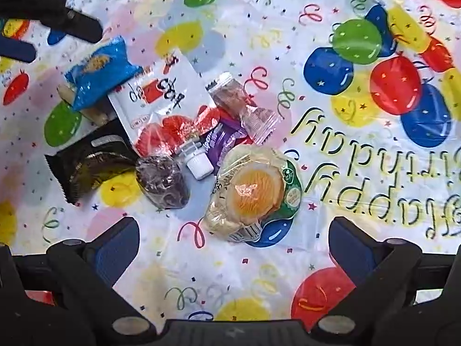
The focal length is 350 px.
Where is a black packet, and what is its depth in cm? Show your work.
Location: (101, 154)
Endpoints: (81, 138), (104, 181)
Size in the image = sqrt((104 - 81)**2 + (181 - 138)**2) = 49 px
Actual size ~ 3.8 cm
Depth = focal length * actual size / size in the image = 350 * 3.8 / 49 = 27.1 cm
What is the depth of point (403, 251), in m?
0.083
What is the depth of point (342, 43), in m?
0.282
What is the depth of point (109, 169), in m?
0.260
